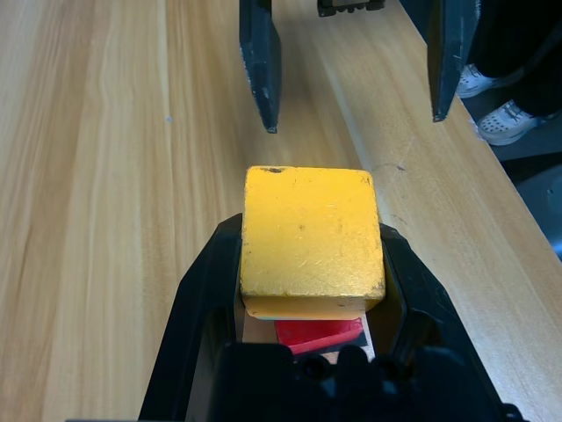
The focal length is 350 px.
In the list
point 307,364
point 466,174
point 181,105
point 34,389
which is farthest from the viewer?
point 181,105

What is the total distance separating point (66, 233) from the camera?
0.781 ft

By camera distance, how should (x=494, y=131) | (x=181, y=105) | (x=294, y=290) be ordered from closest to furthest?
(x=294, y=290) < (x=181, y=105) < (x=494, y=131)

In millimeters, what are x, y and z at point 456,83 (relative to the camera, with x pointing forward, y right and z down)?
(135, 69, -51)

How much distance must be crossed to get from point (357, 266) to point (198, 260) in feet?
0.135

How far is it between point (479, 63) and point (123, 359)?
1.351 m

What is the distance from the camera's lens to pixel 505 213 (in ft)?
0.706

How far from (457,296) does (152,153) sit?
0.232 m

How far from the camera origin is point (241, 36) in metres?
0.152

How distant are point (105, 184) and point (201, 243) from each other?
94 millimetres

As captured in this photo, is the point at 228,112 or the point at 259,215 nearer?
the point at 259,215

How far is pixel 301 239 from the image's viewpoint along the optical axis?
9.1 cm

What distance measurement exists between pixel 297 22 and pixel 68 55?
0.227 m

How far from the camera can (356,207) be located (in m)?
0.096

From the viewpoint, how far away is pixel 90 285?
0.217 m

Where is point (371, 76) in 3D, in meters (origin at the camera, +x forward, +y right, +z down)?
(0.286, 0.075, -0.113)

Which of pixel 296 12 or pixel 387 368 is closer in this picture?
pixel 387 368

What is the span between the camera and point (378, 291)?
0.087 m

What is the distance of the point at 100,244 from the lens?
23.1cm

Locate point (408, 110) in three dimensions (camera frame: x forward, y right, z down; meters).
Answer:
(0.264, 0.097, -0.078)

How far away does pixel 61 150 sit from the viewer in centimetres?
27.7

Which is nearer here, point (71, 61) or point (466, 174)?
point (466, 174)

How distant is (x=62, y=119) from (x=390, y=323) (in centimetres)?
32.0
